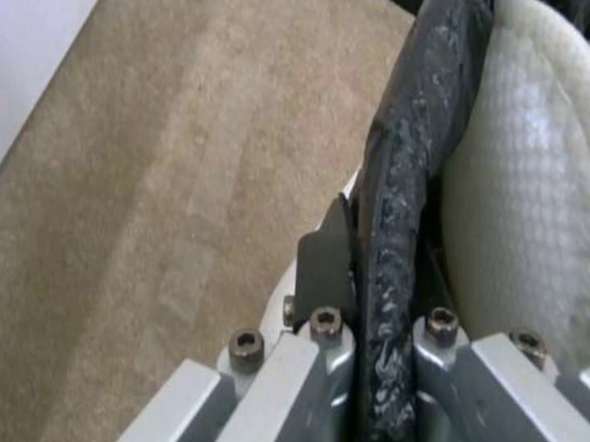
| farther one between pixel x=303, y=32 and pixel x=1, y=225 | pixel x=303, y=32 |
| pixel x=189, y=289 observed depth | 49cm |
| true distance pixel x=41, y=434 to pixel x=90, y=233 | 16cm |
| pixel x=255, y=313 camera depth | 50cm |
